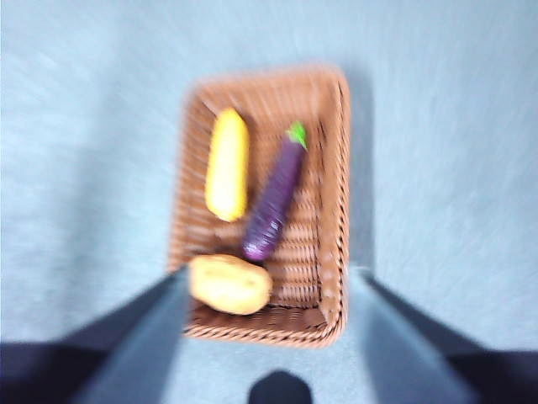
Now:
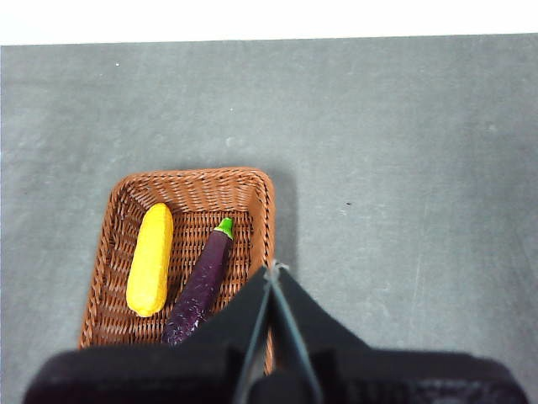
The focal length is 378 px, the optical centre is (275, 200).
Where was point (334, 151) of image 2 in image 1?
[418, 43]
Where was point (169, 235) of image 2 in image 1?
[241, 141]
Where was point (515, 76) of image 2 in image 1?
out of view
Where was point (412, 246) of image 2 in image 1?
[505, 147]
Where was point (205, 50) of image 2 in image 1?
out of view
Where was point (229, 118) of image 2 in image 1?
[297, 15]
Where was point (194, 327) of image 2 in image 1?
[272, 228]
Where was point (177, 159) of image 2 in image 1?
[246, 65]
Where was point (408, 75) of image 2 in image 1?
out of view
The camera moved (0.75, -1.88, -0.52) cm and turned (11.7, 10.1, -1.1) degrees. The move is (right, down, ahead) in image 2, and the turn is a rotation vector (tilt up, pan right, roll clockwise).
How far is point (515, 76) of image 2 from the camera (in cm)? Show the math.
In image 1: out of view, so can't triangulate
Estimated depth ≈ 53.3 cm
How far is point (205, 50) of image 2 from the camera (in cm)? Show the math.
In image 1: out of view, so can't triangulate
Estimated depth ≈ 60.2 cm
